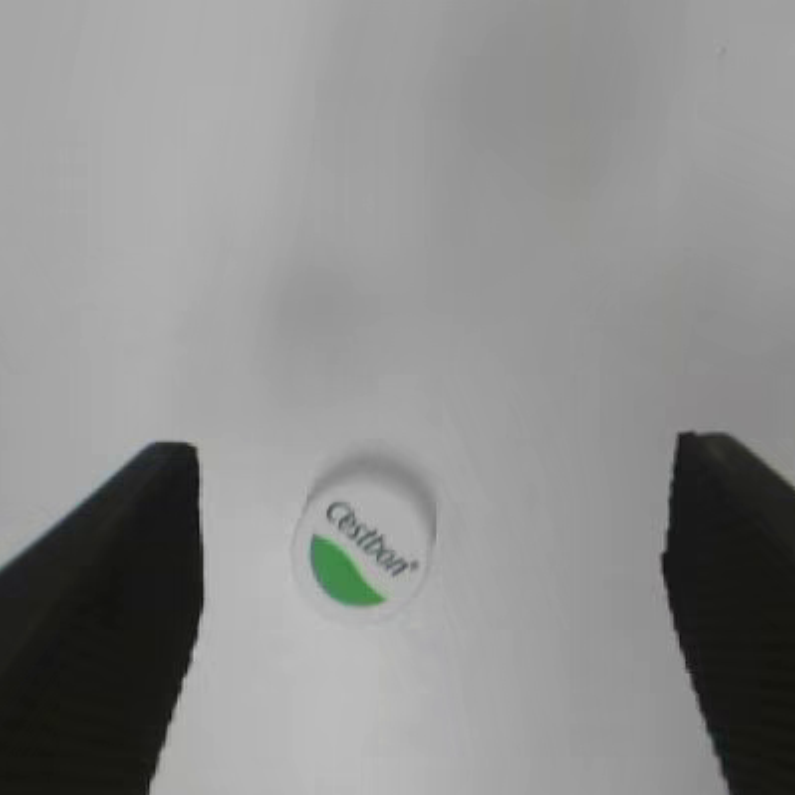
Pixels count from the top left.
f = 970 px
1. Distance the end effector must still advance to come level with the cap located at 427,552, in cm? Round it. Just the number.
8
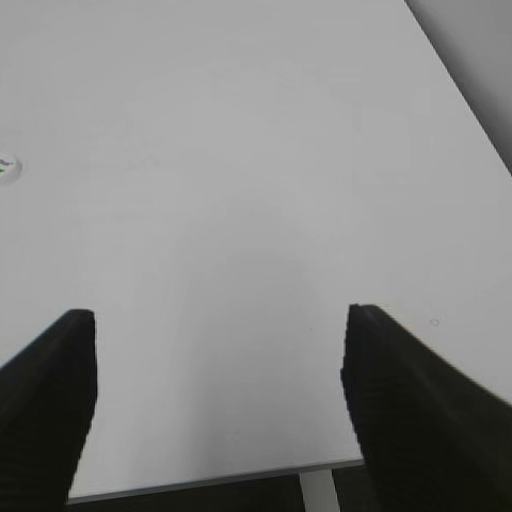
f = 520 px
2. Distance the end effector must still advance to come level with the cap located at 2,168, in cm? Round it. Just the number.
36
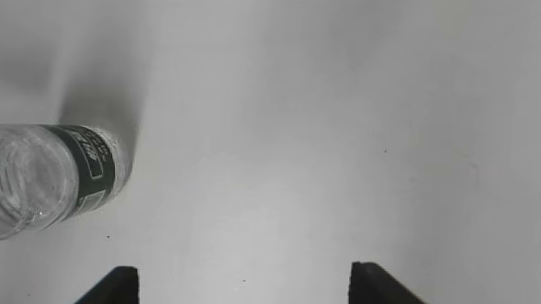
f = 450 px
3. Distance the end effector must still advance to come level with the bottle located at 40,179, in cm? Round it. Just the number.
10
